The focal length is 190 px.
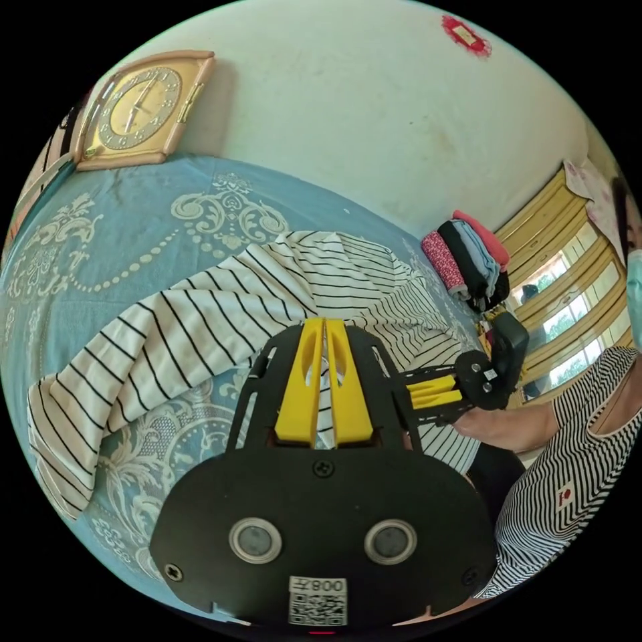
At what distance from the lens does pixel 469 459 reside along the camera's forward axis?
1.139ft

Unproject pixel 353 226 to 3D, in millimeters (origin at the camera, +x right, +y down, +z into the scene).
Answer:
(100, -342, 584)

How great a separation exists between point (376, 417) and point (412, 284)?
620 mm

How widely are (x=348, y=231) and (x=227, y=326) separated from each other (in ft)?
1.58

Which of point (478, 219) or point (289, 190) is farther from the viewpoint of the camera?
point (478, 219)

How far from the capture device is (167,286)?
0.664 feet

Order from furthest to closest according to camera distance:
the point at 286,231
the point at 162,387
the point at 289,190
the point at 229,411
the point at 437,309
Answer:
the point at 437,309, the point at 289,190, the point at 286,231, the point at 229,411, the point at 162,387

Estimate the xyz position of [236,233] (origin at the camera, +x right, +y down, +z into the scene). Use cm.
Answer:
(-16.7, -17.9, 31.1)

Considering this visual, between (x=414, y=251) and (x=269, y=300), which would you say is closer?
(x=269, y=300)

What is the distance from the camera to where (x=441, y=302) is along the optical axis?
70.9 cm

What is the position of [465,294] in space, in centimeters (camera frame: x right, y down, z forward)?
(78.1, -18.0, 85.9)

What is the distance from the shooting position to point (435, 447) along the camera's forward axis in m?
0.30

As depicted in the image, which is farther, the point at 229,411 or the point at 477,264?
the point at 477,264

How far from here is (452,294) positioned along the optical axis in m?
0.85

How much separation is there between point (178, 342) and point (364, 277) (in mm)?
398

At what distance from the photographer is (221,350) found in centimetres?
19.2

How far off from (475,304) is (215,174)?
1.51m

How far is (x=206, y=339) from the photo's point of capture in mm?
193

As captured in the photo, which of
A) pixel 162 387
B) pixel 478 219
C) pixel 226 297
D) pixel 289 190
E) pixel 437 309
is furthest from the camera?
pixel 478 219

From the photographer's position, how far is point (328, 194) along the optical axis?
62.6 centimetres

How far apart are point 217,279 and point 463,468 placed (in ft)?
2.18

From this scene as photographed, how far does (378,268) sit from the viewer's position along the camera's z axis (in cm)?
51.3

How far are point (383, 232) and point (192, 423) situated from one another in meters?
0.87
